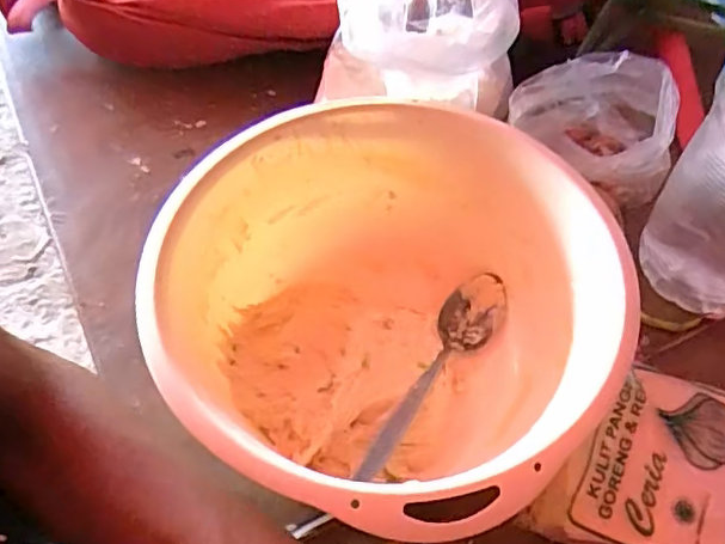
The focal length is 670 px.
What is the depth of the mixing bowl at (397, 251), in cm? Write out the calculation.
Edge pixels: (134, 314), (639, 314)
Actual size ≈ 28.9 cm
Size in the image = 639 − 134 = 505 px
Distance from the camera = focal length × actual size ÷ size in the image = 670 × 28.9 ÷ 505 = 38.3 cm
